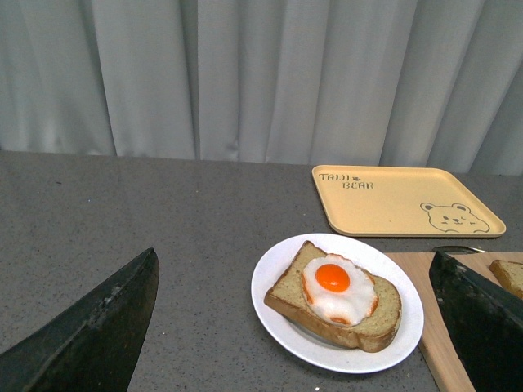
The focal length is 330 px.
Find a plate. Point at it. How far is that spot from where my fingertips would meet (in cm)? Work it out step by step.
Where the fingertips would meet: at (294, 260), depth ~ 10.2 cm
Plate: at (304, 343), depth ~ 34.0 cm
Forward = object depth - fingertip depth = 34.0 - 10.2 = 23.8 cm
Right of the fingertips ~ 3.5 cm
Down from the fingertips ~ 13.1 cm
Total distance = sqrt(forward**2 + right**2 + down**2) = sqrt(23.8**2 + 3.5**2 + 13.1**2) = 27.4 cm
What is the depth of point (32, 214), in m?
0.535
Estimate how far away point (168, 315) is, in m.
0.382
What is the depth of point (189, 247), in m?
0.486
